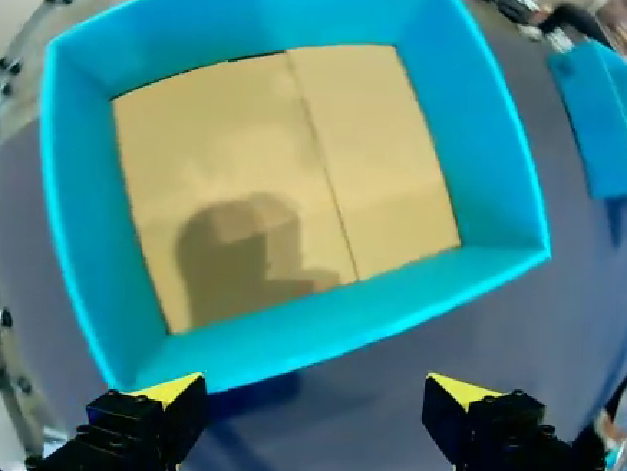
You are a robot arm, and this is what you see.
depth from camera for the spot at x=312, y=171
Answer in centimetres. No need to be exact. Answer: 32
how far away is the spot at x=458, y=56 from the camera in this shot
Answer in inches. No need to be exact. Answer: 10
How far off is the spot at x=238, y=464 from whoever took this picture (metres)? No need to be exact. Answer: 0.30
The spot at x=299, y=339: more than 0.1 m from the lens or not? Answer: yes
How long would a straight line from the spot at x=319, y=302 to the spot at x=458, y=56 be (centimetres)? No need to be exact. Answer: 29
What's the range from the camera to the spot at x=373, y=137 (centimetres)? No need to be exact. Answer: 33
